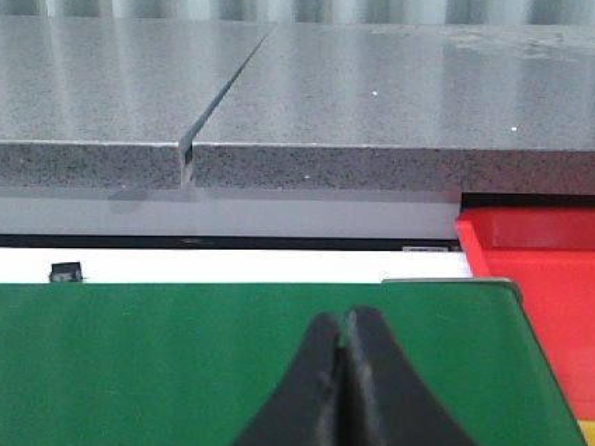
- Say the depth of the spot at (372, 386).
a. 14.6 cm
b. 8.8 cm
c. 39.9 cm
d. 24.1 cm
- b.
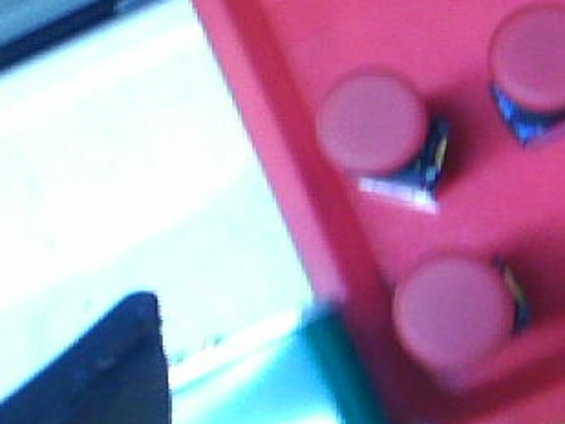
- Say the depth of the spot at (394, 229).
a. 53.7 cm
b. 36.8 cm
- b.
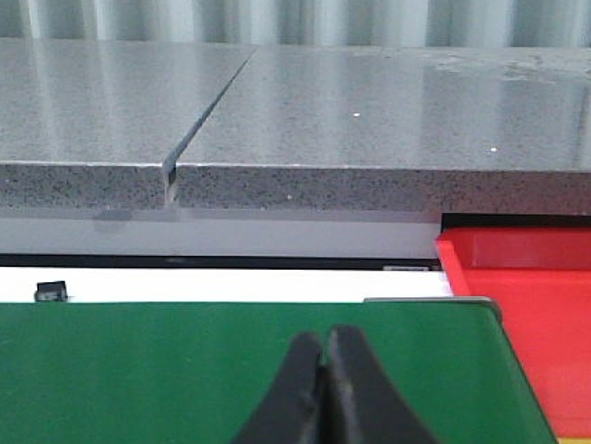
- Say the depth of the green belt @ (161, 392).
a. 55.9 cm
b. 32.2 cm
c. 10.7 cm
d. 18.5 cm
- b.
